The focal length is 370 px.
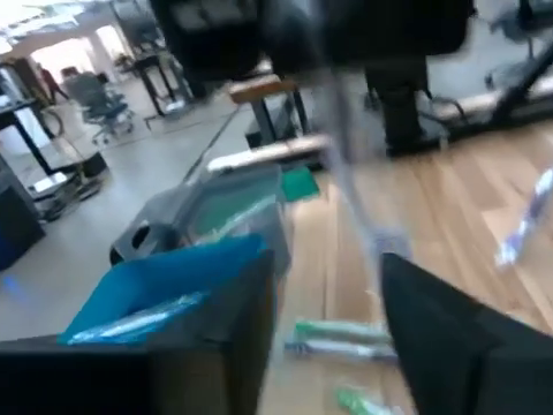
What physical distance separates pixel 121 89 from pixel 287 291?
541.1cm

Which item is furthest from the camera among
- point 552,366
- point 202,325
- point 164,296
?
point 164,296

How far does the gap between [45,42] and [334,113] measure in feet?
18.020

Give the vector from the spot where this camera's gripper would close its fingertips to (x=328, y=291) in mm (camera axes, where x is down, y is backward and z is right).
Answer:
(67, -279, 39)

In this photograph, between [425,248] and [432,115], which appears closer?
[425,248]

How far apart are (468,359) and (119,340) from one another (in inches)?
13.62

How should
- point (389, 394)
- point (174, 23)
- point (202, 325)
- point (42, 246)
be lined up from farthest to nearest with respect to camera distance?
point (42, 246), point (389, 394), point (174, 23), point (202, 325)

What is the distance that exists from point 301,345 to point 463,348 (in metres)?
0.286

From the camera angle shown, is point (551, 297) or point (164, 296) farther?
point (164, 296)

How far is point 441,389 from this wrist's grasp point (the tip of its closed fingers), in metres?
0.044

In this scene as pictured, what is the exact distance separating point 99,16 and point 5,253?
131.75 inches

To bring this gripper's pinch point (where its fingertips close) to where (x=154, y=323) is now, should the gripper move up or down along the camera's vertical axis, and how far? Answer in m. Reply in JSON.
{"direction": "down", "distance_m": 0.089}

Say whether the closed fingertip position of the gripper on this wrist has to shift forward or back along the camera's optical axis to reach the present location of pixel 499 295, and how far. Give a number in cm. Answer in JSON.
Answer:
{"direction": "forward", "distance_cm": 20.3}

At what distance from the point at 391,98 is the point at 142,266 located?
16.75 inches

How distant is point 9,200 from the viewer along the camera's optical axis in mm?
3018

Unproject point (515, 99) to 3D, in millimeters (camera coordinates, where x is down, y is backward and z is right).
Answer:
(-164, -546, 364)

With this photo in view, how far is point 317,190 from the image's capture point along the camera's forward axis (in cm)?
58.5

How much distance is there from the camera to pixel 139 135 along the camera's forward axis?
16.966ft

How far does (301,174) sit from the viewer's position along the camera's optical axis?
0.609 m

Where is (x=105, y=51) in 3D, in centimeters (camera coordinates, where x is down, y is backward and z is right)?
(-201.0, -491.3, -219.7)

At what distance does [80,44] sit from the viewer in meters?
4.742

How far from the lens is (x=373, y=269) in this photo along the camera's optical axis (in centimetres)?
39.3

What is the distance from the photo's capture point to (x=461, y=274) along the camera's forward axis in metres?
0.346

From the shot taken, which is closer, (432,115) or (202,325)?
(202,325)

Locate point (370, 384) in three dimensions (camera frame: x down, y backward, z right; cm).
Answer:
(13.7, -28.2, 7.3)

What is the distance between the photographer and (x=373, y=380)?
0.932 feet

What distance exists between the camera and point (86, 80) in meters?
4.822
